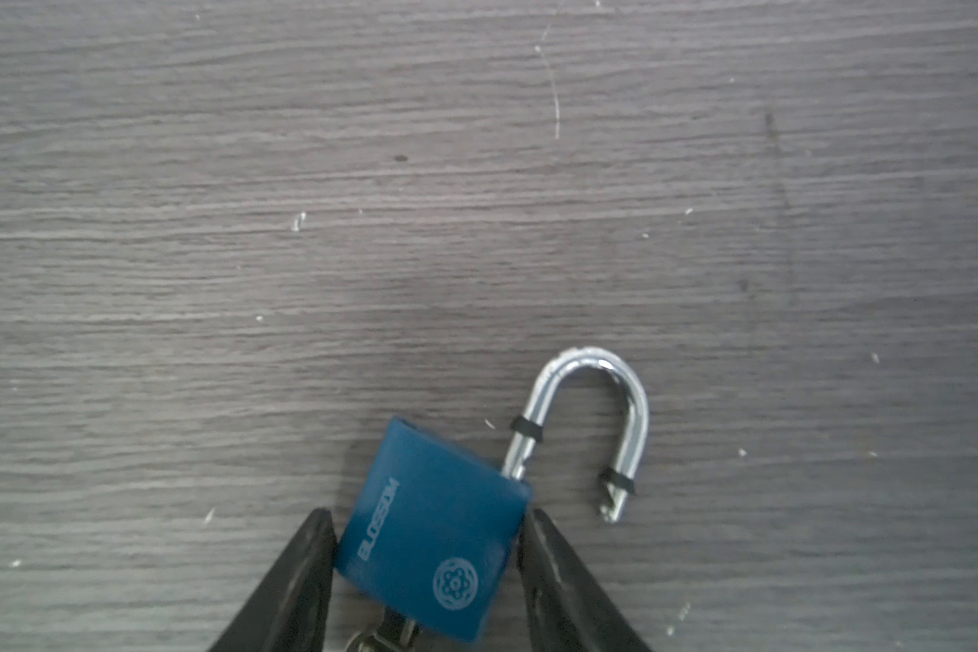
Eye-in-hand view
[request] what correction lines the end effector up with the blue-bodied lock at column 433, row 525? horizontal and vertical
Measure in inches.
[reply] 0.1 right, 0.3 up
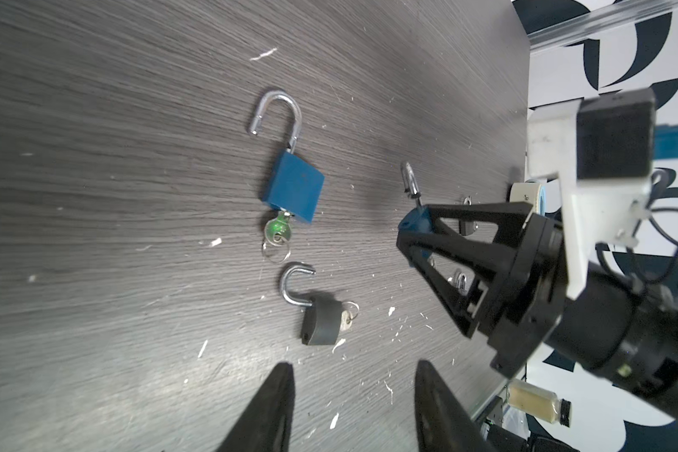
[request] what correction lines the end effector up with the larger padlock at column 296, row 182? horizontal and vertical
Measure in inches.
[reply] 1.3 left, 0.8 up
